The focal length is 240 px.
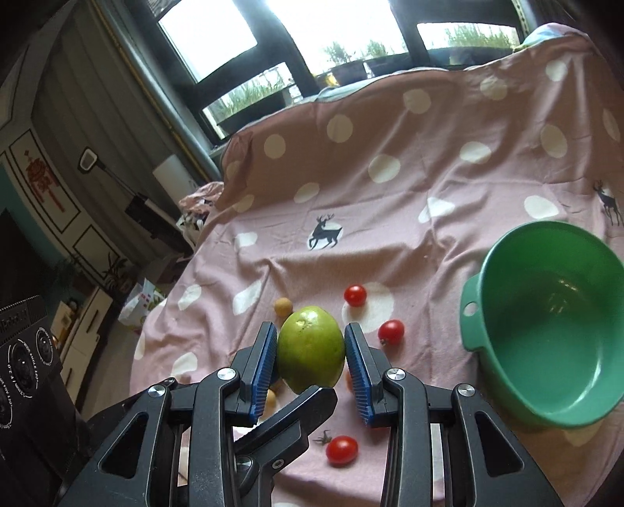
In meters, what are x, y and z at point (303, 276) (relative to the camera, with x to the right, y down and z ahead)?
(-0.011, 0.013, 0.360)

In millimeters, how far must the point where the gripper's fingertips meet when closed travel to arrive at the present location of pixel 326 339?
23

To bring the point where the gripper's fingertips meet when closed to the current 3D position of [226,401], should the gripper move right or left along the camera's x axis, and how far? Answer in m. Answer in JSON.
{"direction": "left", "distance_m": 0.030}

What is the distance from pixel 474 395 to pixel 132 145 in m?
1.734

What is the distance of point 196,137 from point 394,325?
141.8 cm

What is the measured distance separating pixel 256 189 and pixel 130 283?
77.79 inches

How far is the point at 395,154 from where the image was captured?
44.1 cm

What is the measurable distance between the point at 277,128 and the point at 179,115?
89.9cm

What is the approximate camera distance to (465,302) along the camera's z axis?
0.169 m

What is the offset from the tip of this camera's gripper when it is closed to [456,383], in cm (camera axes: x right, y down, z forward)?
(12.5, 6.4, 3.4)

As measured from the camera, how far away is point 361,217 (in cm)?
41.9

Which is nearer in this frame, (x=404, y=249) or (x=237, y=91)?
(x=404, y=249)

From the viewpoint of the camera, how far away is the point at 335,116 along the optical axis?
498mm

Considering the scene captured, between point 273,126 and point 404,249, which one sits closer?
point 404,249

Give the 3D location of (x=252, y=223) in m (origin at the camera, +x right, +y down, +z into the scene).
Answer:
(-0.144, -0.110, 0.576)

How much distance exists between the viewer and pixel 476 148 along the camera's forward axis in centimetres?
35.3

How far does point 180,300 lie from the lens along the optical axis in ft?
1.598

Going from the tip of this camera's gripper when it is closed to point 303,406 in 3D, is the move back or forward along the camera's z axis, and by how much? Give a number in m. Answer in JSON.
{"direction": "back", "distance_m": 0.050}

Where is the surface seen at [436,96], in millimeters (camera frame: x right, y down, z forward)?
(282, -384, 385)

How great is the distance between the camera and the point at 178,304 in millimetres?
477

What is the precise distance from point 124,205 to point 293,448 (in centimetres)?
214.6

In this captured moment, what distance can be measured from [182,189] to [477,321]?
1286mm

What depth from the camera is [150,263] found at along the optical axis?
1.937 meters

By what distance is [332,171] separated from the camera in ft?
1.771

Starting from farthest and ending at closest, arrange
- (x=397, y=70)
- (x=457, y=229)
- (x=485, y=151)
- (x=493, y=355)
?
(x=397, y=70) → (x=485, y=151) → (x=457, y=229) → (x=493, y=355)

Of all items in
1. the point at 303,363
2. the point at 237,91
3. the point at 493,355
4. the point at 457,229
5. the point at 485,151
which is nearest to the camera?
the point at 303,363
